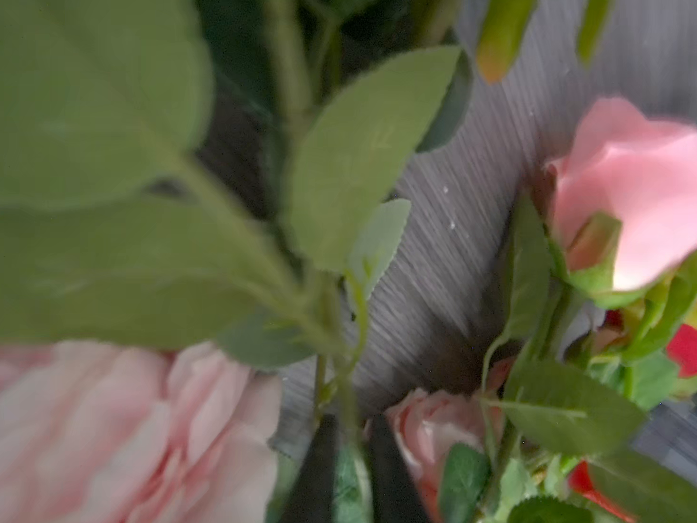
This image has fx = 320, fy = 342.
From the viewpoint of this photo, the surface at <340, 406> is 10.1 cm away.
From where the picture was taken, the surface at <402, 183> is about 11.0 cm away.
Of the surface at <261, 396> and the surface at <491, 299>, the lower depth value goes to the surface at <261, 396>.
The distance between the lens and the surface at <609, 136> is 11.0 cm.
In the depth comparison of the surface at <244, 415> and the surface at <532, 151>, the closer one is the surface at <244, 415>.
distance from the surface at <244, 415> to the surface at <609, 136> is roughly 14.3 cm
